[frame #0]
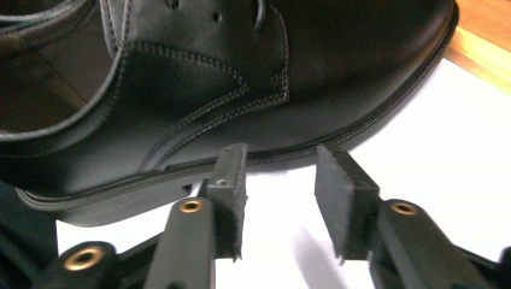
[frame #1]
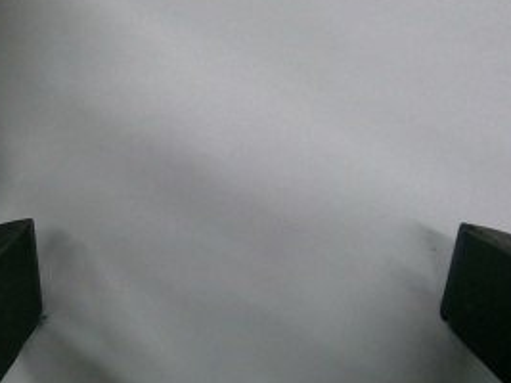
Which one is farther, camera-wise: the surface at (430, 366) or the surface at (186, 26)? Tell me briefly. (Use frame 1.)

Farther: the surface at (186, 26)

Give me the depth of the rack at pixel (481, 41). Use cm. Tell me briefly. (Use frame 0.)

About 17.3 centimetres.

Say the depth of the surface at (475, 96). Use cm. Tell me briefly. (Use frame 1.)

About 14.8 centimetres.

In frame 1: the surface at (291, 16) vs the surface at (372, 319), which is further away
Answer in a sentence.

I'd go with the surface at (291, 16).

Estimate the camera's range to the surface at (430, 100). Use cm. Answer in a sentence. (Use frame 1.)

I'd estimate 14.6 centimetres.

